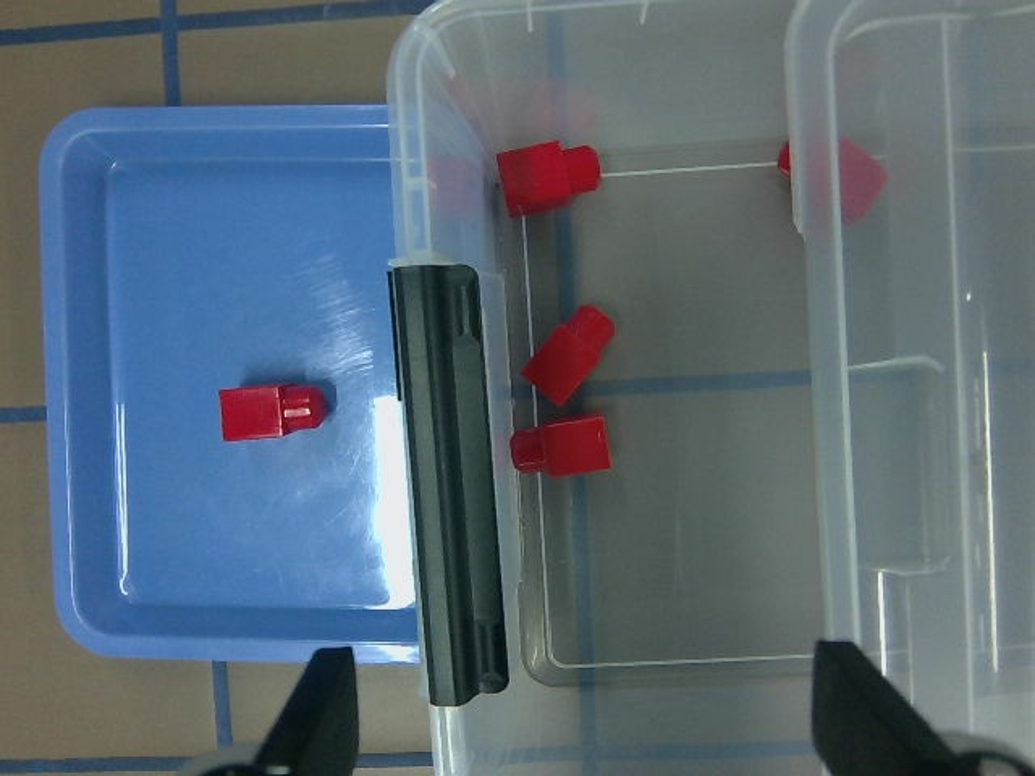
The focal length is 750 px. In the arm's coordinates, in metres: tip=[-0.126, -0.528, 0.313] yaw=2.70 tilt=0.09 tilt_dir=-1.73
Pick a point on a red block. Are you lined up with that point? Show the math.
Red block: at (570, 445)
Spot straight below the gripper: (560, 480)
Error right in the image ≈ 0.006 m
Error up in the image ≈ 0.020 m
Image right, in the arm's axes = (cos(yaw), sin(yaw)) = (cos(2.70), sin(2.70)) = (-0.904, 0.427)
Image up, in the arm's axes = (-sin(yaw), cos(yaw)) = (-0.427, -0.904)
Move = error right × image right + error up × image up = 0.006 × (-0.904, 0.427) + 0.020 × (-0.427, -0.904) = (-0.014, -0.016) m
New position = tip + move = (-0.126, -0.528) + (-0.014, -0.016) = (-0.140, -0.544) m
Distance to move = √((-0.014)² + (-0.016)²) = 0.021 m
Lined up (within 0.02 m)? 0.021 ≥ 0.02, so no
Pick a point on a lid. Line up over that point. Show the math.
Lid: at (217, 238)
Spot straight below the gripper: (560, 480)
Error right in the image ≈ -0.210 m
Error up in the image ≈ 0.150 m
Image right, in the arm's axes = (cos(yaw), sin(yaw)) = (cos(2.70), sin(2.70)) = (-0.904, 0.427)
Image up, in the arm's axes = (-sin(yaw), cos(yaw)) = (-0.427, -0.904)
Move = error right × image right + error up × image up = -0.210 × (-0.904, 0.427) + 0.150 × (-0.427, -0.904) = (0.126, -0.225) m
New position = tip + move = (-0.126, -0.528) + (0.126, -0.225) = (0.000, -0.753) m
Distance to move = √(0.126² + (-0.225)²) = 0.258 m
Already lined up (within 0.02 m)? 0.258 ≥ 0.02, so no
